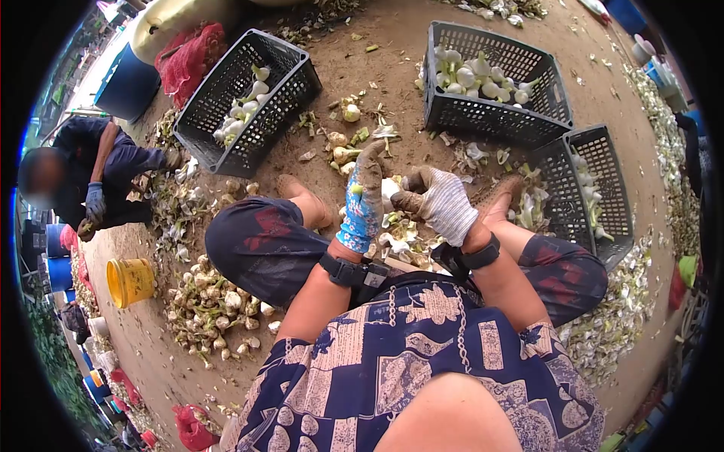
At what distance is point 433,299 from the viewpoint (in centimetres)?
29.8

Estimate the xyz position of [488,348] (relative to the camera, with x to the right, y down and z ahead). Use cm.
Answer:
(13.1, 12.8, 19.8)

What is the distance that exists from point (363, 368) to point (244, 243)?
22.4cm

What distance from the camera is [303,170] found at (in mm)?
723

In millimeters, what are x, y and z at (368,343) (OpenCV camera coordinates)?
(3, 123, 226)

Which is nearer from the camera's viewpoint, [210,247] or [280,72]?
[210,247]

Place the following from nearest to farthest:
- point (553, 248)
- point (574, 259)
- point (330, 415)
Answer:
point (330, 415) < point (574, 259) < point (553, 248)

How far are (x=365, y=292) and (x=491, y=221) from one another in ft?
1.400

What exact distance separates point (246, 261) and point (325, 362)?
17.4 cm

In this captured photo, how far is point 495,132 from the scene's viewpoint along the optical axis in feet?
1.967

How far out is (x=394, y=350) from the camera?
0.218 metres

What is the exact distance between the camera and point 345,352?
8.54 inches

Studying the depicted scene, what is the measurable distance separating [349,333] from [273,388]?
0.107 m

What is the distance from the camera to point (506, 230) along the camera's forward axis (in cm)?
53.8

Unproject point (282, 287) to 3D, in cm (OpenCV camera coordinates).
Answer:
(-12.3, 8.7, 32.2)

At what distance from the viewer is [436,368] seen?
18.8 cm

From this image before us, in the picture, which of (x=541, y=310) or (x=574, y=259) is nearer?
(x=541, y=310)

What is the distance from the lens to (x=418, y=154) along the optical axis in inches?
26.62

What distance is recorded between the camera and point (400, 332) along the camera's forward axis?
0.245 metres

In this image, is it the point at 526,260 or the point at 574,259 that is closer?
the point at 574,259

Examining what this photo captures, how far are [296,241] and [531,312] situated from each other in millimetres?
384

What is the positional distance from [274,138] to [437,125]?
53.9 centimetres

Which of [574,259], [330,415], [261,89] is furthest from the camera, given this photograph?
[261,89]
